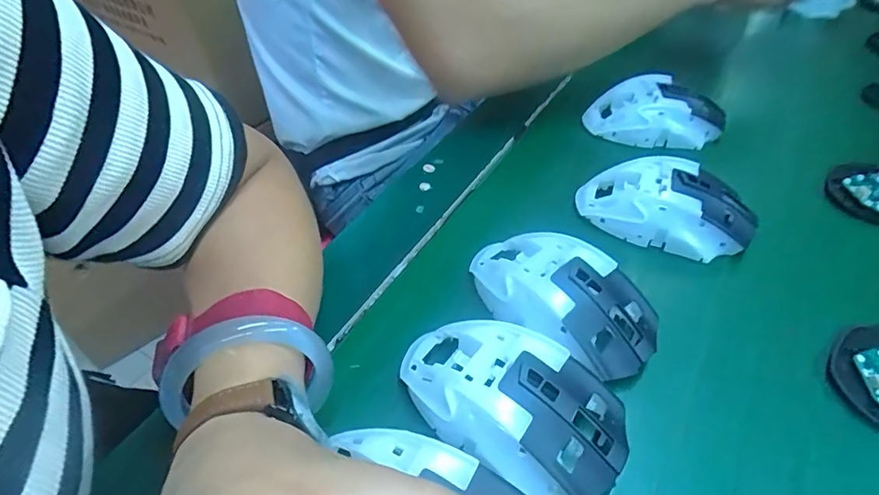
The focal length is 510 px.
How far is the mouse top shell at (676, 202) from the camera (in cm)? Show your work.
Endpoints: (576, 191), (753, 237)
Real span ≈ 12.7 cm
Apparent span = √((753 − 576)² + (237 − 191)²) = 183 px
Distance = focal length × real span ÷ apparent span = 510 × 12.7 ÷ 183 = 35.4 cm
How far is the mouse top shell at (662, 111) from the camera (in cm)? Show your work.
Endpoints: (581, 118), (725, 123)
Real span ≈ 12.5 cm
Apparent span = √((725 − 581)² + (123 − 118)²) = 144 px
Distance = focal length × real span ÷ apparent span = 510 × 12.5 ÷ 144 = 44.3 cm
